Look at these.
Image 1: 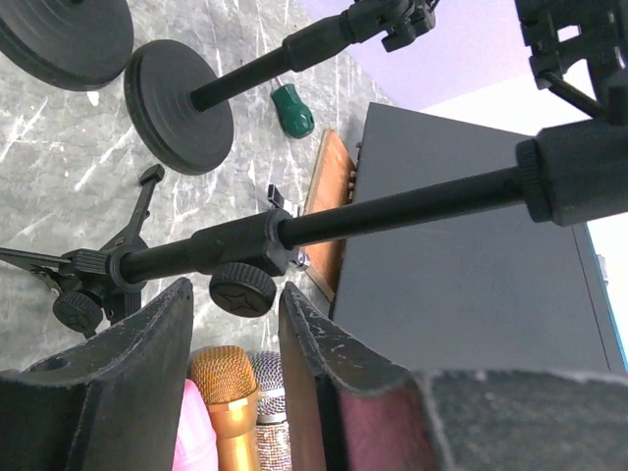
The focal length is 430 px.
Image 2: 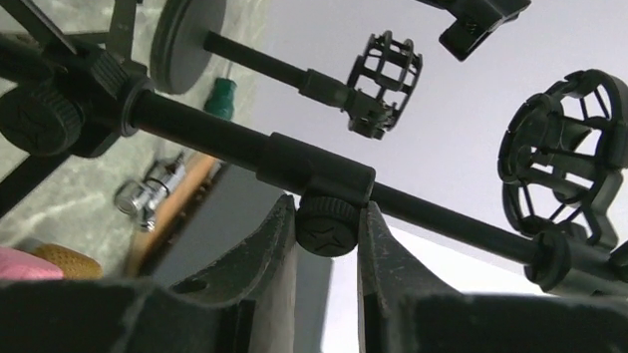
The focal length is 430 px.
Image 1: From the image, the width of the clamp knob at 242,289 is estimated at 0.8 inches.
